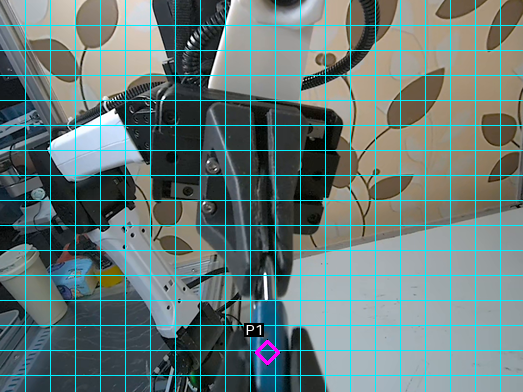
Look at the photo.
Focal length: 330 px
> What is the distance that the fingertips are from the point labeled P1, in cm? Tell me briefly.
Estimated at 1.5 cm.
